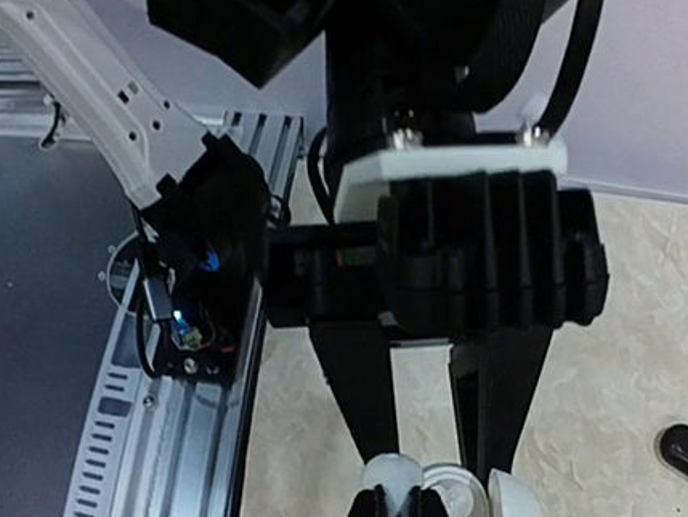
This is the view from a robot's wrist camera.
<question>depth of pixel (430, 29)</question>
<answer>16.3cm</answer>
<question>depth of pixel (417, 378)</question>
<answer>44.5cm</answer>
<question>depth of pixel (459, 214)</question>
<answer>7.7cm</answer>
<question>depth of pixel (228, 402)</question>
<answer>42.7cm</answer>
